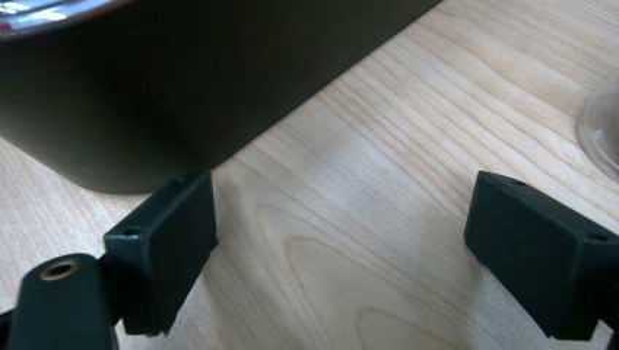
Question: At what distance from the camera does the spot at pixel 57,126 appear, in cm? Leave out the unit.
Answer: 7.1

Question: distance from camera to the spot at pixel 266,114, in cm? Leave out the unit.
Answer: 11.1

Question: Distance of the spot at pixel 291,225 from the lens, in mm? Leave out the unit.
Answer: 103

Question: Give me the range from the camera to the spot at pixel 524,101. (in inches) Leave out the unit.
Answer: 5.0

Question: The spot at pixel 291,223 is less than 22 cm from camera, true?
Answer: yes

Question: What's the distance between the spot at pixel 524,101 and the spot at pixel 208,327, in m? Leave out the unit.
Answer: 0.141

